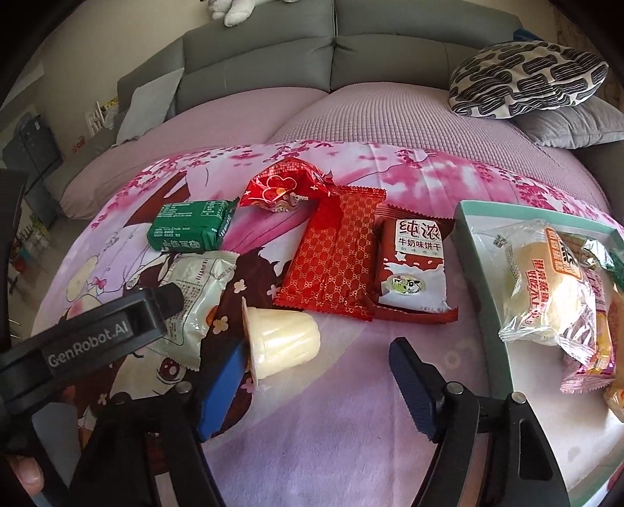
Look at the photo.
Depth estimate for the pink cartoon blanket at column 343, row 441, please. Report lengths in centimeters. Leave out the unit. 9.5
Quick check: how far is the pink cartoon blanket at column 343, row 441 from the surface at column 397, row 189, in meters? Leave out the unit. 0.195
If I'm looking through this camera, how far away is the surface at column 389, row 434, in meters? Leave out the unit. 0.094
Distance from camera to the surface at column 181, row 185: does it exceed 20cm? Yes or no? yes
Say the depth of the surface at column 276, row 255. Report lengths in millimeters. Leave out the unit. 168
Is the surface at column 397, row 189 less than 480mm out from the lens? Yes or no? yes
